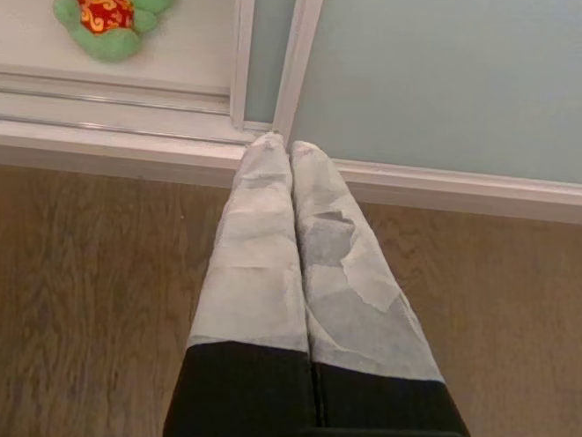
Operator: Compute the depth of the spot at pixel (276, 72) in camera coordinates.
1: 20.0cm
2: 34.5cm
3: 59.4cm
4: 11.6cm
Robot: 3
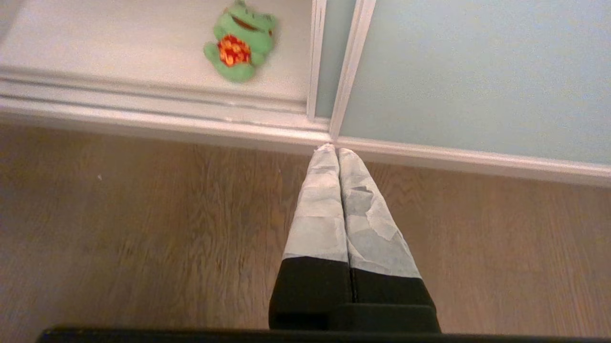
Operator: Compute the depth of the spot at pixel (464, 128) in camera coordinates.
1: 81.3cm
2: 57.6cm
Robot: 2
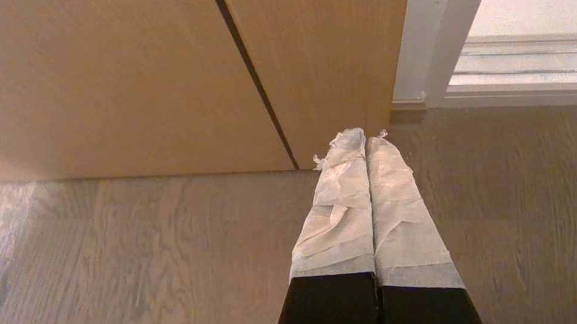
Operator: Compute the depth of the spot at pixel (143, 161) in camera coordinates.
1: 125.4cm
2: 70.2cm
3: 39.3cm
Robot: 2
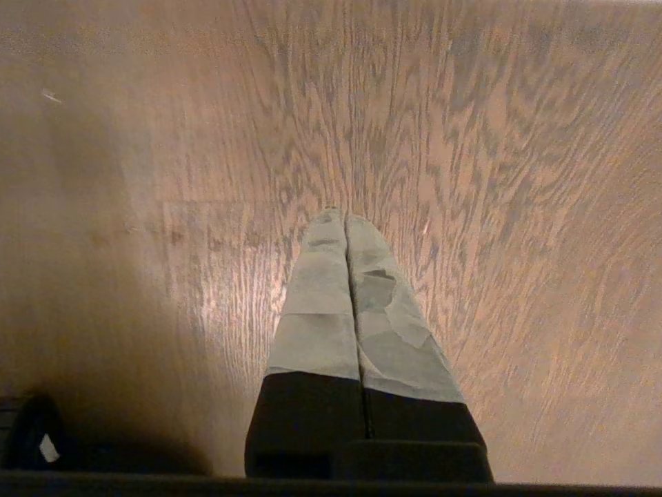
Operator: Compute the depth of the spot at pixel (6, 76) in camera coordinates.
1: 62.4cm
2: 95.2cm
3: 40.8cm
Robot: 3
